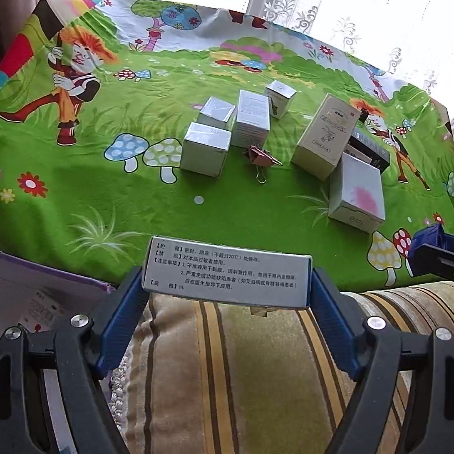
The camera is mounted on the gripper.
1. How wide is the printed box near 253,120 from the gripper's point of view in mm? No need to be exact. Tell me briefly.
41 mm, roughly.
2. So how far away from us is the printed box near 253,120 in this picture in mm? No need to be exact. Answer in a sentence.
The camera is 296 mm from the printed box near 253,120.
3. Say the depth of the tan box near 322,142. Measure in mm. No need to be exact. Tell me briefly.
Maybe 276 mm.
